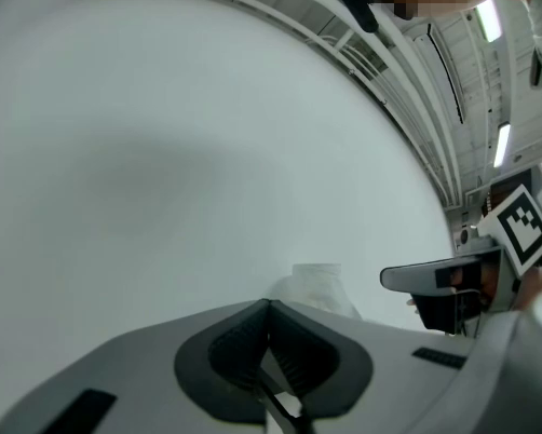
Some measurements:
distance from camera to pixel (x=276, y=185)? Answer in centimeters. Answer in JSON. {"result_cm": 23.2}
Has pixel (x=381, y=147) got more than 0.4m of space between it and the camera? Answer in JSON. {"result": true}
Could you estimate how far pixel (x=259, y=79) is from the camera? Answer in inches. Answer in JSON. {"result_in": 11.5}
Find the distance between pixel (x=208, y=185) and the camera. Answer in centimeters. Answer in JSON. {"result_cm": 18.1}
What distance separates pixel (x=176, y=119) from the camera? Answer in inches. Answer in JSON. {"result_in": 7.0}
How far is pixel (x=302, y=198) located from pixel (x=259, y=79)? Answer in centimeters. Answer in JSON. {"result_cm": 27.9}
